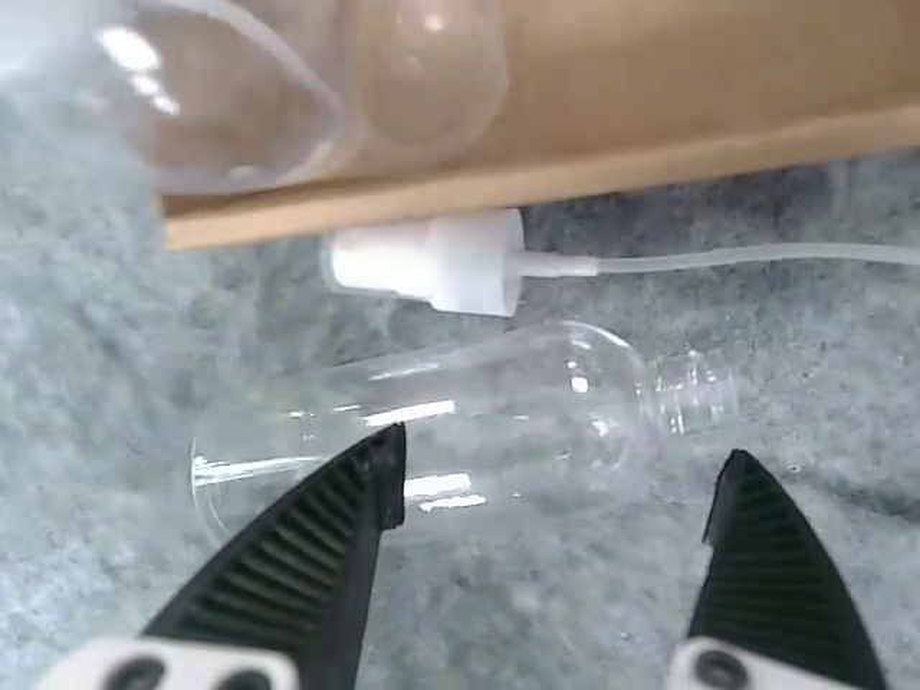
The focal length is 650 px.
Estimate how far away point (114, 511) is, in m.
0.196
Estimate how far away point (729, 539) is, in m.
0.100
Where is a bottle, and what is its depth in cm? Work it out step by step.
Position in the image: (525, 423)
Opposite edges: (193, 492), (732, 384)
Size in the image = √((732 − 193)² + (492 − 384)²) = 550 px
Real size ≈ 15.0 cm
Depth = focal length × real size ÷ size in the image = 650 × 15.0 ÷ 550 = 17.7 cm
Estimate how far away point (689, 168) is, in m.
0.092
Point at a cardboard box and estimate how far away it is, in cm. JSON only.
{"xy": [634, 94], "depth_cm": 13.7}
